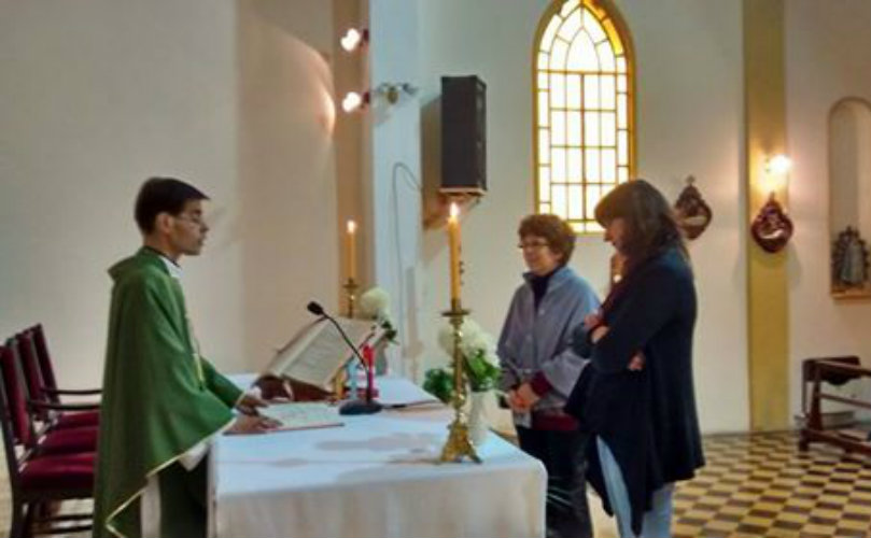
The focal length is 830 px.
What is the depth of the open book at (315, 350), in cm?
264.8
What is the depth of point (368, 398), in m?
2.691
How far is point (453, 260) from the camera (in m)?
1.966
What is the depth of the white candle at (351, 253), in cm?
374.4
